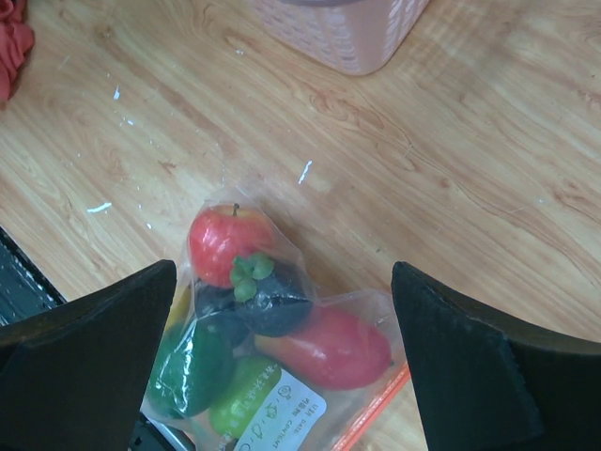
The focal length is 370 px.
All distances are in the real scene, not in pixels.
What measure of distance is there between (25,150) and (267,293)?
0.399 meters

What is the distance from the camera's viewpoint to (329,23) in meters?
0.263

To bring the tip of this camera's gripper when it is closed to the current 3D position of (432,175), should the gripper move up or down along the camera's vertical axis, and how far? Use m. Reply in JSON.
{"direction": "up", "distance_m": 0.065}

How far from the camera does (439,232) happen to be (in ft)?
1.131

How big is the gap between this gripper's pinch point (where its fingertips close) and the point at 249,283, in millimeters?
138

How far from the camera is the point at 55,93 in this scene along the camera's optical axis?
45.7cm

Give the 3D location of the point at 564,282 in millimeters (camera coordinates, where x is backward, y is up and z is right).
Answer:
(-319, -52, 236)

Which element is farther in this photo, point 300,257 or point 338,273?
point 338,273

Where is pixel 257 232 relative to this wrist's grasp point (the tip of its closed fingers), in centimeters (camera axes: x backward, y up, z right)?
(-16.8, 1.1, -2.8)

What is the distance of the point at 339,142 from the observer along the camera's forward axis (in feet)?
1.220

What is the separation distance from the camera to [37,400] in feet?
0.236

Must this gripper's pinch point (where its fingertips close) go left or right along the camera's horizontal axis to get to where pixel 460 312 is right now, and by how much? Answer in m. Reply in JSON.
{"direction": "right", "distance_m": 0.048}

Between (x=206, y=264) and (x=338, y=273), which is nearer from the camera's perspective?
(x=206, y=264)

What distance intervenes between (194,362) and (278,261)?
96 millimetres

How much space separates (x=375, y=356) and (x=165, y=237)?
256 millimetres

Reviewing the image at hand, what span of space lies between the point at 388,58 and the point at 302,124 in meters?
0.104

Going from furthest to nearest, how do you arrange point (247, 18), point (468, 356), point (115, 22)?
point (115, 22)
point (247, 18)
point (468, 356)

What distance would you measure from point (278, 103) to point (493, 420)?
0.362m

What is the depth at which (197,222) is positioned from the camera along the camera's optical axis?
320 mm

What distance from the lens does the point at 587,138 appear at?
12.69 inches

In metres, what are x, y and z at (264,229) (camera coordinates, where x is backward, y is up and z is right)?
(-0.324, -0.006, -0.030)

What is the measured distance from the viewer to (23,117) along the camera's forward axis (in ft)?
1.528

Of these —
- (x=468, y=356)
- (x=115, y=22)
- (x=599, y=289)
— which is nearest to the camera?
(x=468, y=356)

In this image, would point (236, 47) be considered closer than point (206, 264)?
No

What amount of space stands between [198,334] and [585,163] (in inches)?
14.13

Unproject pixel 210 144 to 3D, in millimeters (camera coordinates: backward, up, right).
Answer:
(-404, 87, -96)

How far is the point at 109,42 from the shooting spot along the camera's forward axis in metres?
0.444
